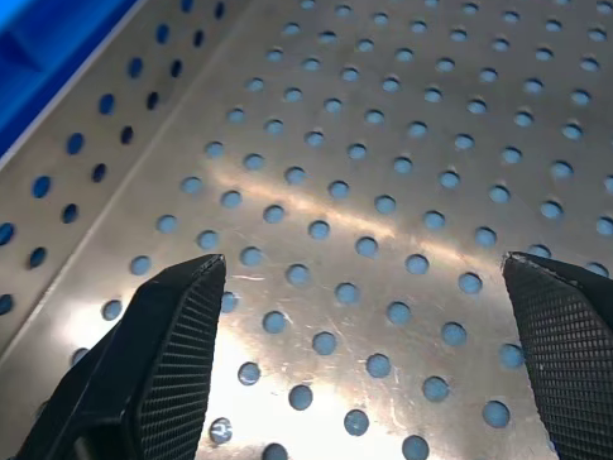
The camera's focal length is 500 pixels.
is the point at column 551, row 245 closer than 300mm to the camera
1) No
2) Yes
2
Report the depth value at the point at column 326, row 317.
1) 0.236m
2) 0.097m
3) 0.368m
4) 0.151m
4
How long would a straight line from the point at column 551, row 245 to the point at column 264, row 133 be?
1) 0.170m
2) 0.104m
2
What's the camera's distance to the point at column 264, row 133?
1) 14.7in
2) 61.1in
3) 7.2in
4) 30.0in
3
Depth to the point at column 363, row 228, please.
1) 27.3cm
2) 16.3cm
2
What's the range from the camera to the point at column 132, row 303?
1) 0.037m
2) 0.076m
2
